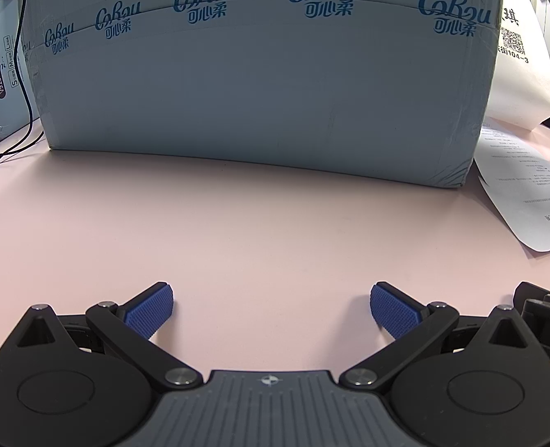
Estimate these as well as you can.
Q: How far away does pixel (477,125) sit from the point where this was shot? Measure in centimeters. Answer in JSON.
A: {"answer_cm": 18.9}
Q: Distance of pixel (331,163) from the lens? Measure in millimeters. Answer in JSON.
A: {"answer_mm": 243}
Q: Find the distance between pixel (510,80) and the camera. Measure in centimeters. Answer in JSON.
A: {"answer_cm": 31.5}
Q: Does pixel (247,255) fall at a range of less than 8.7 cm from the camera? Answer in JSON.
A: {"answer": false}
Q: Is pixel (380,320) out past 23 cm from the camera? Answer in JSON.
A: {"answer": false}
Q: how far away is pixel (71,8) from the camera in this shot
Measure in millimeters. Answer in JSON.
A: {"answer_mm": 187}
